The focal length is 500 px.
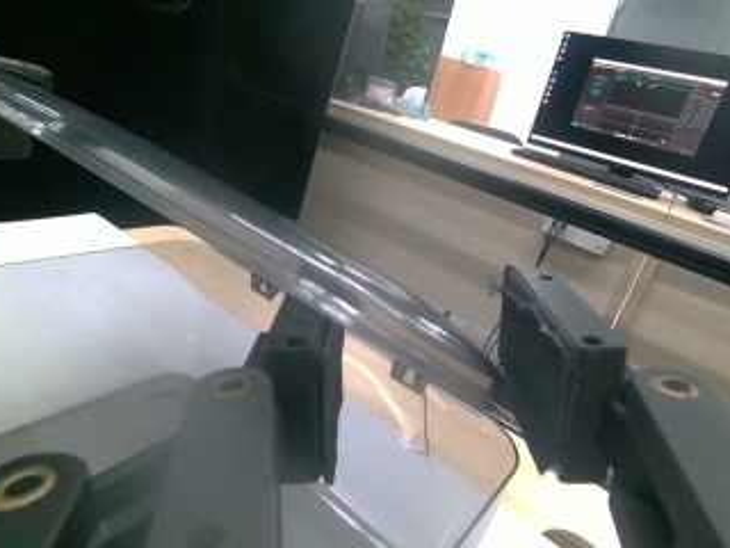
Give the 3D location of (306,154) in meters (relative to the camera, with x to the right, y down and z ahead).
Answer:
(-0.151, -0.313, 1.300)

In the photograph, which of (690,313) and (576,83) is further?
(576,83)

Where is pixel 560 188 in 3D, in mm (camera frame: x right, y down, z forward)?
(487, -214, 1221)

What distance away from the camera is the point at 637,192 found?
1.329m

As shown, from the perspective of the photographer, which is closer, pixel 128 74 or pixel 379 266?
pixel 128 74

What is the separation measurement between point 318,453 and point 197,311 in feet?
0.897

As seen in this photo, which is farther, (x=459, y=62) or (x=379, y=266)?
(x=459, y=62)

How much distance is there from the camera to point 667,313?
1.203 meters

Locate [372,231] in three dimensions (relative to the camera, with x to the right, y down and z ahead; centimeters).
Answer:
(2.8, -13.9, 163.1)

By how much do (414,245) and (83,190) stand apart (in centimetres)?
95.5

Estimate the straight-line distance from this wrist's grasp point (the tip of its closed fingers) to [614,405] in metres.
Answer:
0.050

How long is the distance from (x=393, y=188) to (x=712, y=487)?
1.529m

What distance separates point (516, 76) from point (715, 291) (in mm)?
3305

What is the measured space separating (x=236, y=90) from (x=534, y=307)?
1452 millimetres

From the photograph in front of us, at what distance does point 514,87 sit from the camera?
4001 millimetres

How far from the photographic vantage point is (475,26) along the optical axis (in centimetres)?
410.3

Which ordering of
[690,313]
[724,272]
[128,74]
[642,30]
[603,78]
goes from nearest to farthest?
1. [724,272]
2. [690,313]
3. [128,74]
4. [603,78]
5. [642,30]

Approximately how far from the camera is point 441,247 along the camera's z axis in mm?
1500

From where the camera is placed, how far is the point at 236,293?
30.9 cm

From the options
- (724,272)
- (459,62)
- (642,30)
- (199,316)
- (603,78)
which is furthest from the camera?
(459,62)

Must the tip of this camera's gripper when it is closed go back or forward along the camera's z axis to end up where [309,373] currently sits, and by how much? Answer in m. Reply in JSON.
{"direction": "back", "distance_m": 0.039}

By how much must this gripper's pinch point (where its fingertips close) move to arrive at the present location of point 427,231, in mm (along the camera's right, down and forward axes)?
(181, -136, 1404)

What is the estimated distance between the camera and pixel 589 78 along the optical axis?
1.490 meters

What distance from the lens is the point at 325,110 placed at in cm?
124.9

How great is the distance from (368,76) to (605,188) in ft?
3.480

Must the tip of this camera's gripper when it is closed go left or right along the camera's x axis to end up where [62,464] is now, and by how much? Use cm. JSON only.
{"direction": "left", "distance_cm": 4.5}

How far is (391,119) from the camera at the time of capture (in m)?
1.523
